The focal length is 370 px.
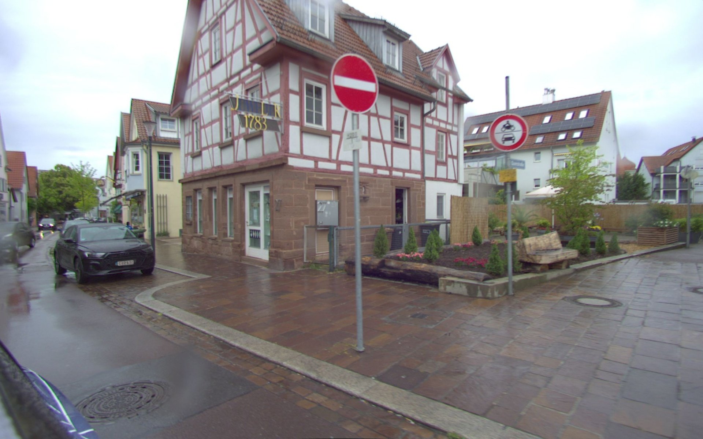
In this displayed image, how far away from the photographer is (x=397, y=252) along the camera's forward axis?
9.58 m

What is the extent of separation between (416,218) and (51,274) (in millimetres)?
11635

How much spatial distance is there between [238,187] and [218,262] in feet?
9.58

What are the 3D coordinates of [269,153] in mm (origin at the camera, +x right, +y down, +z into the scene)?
(-2089, -1728, 9942)

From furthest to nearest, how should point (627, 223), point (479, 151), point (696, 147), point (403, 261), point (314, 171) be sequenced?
1. point (696, 147)
2. point (479, 151)
3. point (627, 223)
4. point (314, 171)
5. point (403, 261)

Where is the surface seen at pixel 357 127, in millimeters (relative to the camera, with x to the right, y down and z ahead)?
(113, -908, 3769)

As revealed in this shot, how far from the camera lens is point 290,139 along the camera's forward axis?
9.44 metres

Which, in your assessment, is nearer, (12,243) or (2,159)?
(12,243)

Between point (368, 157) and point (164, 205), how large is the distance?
60.7ft

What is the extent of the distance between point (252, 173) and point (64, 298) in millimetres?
5295

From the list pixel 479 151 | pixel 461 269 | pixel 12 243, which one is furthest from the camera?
pixel 479 151

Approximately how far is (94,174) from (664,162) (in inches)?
3675

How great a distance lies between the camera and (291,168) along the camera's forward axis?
31.0 feet

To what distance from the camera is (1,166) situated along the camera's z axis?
45.0 metres

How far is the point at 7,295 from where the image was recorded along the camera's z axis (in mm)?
7612

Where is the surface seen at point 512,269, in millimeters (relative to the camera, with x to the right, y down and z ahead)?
(3304, 992, 7254)

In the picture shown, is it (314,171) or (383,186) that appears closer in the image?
(314,171)

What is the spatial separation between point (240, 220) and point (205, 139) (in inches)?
162

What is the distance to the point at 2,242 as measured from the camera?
18.2 metres

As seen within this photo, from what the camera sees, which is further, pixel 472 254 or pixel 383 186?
pixel 383 186

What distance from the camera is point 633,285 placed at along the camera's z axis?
6520mm

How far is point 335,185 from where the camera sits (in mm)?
10636

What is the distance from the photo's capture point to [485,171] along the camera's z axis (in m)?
36.9
